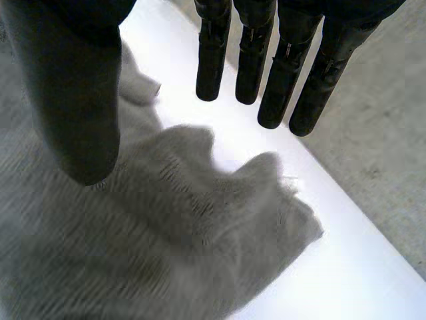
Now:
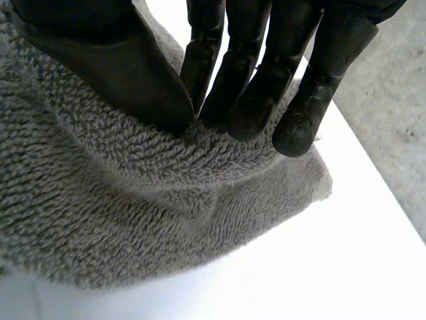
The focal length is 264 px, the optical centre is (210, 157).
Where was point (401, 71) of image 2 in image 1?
[355, 122]
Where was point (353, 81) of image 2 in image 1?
[320, 133]
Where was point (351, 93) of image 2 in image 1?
[321, 142]
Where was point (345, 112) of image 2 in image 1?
[319, 158]
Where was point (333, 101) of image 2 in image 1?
[307, 151]
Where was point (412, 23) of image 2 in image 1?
[355, 87]
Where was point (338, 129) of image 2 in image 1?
[317, 175]
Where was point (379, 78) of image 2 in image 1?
[340, 129]
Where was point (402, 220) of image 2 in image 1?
[385, 245]
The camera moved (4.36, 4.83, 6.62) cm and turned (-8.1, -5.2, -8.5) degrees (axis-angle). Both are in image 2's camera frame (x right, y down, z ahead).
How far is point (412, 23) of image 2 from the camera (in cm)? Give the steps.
Match in image 1: (355, 87)
Lens distortion: small
With the camera's turn undone = (355, 87) rotated by (8.1, 5.2, 8.5) degrees = (408, 67)
Disparity in y = 67 - 23 = 44 px
Pixels from centre = 67 - 157 = -90 px
Depth = (focal length * move down - pixels from centre * move ahead) / disparity = (264 * 4.83 - (-90) * 6.62) / 44 = (1275.12 - (-595.8)) / 44 = 1870.92 / 44 = 42.5 cm
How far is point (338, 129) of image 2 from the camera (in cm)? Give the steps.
Match in image 1: (317, 175)
Lens distortion: small
With the camera's turn undone = (317, 175) rotated by (8.1, 5.2, 8.5) degrees = (344, 156)
Disparity in y = 156 - 129 = 27 px
Pixels from centre = 156 - 157 = -1 px
Depth = (focal length * move down - pixels from centre * move ahead) / disparity = (264 * 4.83 - (-1) * 6.62) / 27 = (1275.12 - (-6.62)) / 27 = 1281.74 / 27 = 47.5 cm
